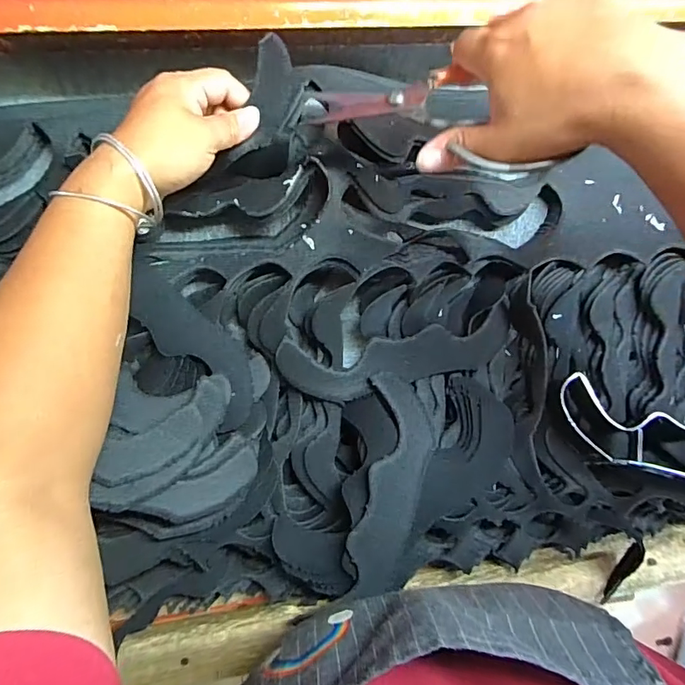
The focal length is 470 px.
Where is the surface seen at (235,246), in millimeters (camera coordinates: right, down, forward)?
(-97, -87, 424)

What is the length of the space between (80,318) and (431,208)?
12.34 inches

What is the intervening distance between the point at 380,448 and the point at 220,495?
13.1 centimetres

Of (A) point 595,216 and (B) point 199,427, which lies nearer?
(B) point 199,427

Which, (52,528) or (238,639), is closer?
(52,528)

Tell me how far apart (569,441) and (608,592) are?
133 millimetres

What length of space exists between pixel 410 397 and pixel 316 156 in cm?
21.5

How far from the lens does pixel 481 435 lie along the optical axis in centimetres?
40.5

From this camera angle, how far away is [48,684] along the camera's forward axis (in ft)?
0.65

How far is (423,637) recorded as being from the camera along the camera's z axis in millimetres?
226

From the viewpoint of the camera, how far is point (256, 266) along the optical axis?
1.300ft

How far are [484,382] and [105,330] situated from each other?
32.1cm

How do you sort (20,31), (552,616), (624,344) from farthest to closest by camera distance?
(624,344) → (20,31) → (552,616)

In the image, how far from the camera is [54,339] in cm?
26.7

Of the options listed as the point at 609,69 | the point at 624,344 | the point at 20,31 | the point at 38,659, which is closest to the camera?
the point at 38,659

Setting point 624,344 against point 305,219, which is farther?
point 624,344

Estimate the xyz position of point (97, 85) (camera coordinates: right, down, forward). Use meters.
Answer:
(-0.225, -0.236, 0.431)

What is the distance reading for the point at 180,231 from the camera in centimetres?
42.8

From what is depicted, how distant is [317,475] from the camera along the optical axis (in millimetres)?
396

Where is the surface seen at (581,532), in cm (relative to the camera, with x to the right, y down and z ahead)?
(22.2, 17.7, 43.5)

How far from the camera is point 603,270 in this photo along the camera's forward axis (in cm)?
47.2

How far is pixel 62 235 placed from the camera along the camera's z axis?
0.28 m

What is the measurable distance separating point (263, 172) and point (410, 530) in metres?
0.33
